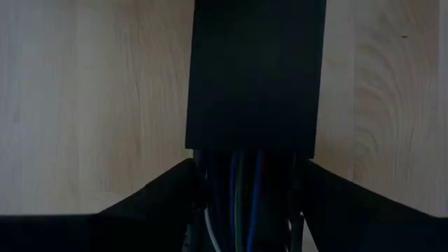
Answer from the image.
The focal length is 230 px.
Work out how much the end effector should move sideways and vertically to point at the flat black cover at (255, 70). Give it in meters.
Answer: 0.002m right / 0.046m up.
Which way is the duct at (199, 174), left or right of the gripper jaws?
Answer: Left.
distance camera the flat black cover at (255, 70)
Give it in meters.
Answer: 0.091m.
